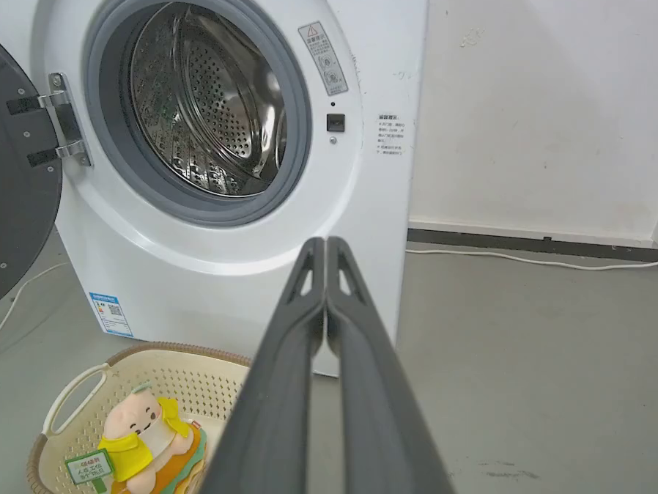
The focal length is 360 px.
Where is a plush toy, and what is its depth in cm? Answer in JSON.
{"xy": [154, 445], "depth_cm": 46.2}
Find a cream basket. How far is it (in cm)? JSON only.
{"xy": [193, 374], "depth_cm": 57.6}
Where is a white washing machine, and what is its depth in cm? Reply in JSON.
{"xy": [196, 104], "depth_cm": 77.6}
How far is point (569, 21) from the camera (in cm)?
73.5
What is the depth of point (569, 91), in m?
0.794
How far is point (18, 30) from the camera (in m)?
0.468
